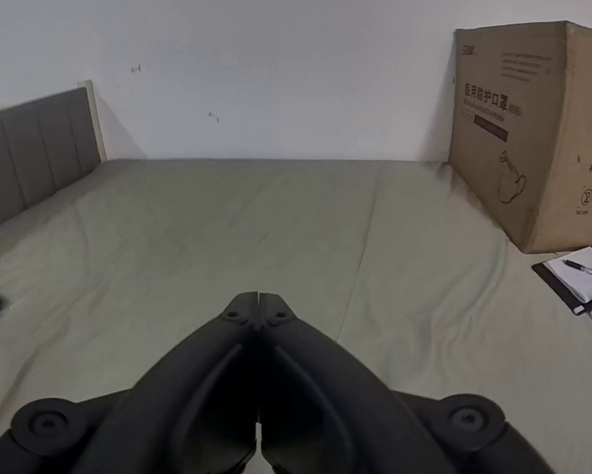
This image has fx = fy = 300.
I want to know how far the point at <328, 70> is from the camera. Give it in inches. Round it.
about 37 in

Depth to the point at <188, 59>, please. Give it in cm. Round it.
about 96 cm

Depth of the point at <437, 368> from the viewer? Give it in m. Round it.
about 0.39 m

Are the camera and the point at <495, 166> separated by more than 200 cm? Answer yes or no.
no

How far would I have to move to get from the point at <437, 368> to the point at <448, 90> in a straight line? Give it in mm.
about 961 mm

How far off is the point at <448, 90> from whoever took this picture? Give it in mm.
about 944 mm

